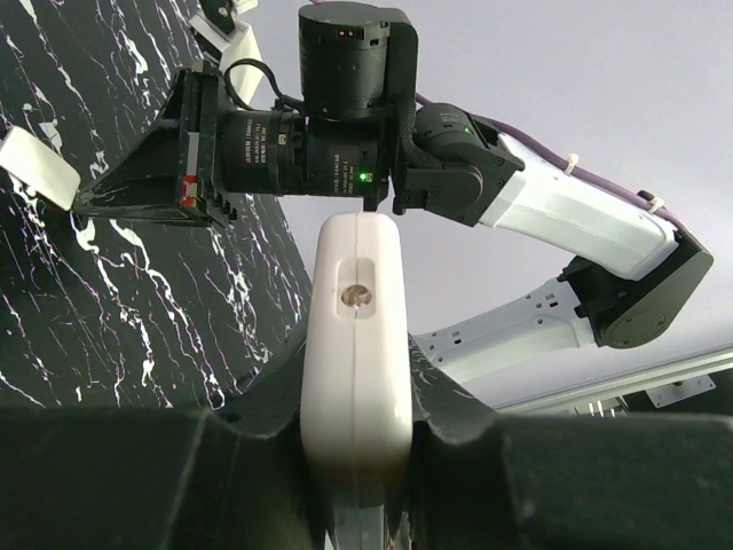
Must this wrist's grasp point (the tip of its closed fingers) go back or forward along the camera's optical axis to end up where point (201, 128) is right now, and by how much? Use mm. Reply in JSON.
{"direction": "forward", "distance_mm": 130}

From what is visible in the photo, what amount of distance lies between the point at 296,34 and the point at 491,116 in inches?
13.71

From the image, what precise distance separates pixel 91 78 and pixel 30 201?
152mm

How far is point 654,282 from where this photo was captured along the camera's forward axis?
37.6 centimetres

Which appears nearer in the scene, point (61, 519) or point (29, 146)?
point (61, 519)

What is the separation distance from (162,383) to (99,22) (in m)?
0.34

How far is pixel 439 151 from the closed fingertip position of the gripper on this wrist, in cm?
18.2

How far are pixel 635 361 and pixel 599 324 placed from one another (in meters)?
0.49

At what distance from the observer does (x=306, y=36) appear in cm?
25.1

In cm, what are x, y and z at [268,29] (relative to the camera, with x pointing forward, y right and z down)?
(73.0, -16.4, -41.2)

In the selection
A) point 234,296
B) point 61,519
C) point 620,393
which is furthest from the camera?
point 620,393

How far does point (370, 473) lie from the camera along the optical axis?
63 mm

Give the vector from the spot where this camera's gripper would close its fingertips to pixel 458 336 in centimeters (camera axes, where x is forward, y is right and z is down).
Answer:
(32.8, 9.8, 4.1)

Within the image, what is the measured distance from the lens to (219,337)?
0.43 m

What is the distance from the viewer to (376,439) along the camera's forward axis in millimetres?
61

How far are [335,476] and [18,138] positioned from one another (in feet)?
1.07

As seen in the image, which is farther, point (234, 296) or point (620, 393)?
point (620, 393)

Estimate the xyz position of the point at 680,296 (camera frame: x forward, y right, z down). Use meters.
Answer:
(0.381, 0.270, 0.015)

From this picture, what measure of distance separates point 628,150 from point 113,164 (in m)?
0.74

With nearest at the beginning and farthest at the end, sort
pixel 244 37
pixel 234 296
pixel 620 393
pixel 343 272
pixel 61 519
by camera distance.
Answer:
pixel 61 519
pixel 343 272
pixel 244 37
pixel 234 296
pixel 620 393

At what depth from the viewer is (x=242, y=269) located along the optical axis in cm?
52.7

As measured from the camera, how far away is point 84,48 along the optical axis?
1.217ft

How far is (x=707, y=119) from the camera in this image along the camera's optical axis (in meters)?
0.70

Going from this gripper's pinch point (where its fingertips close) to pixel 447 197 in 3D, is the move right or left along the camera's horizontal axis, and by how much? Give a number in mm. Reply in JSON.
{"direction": "right", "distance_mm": 55}

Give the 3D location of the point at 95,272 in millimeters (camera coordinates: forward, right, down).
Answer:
(306, -189, -5)

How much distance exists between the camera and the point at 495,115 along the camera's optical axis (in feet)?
2.40

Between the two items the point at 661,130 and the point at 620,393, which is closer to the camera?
the point at 661,130
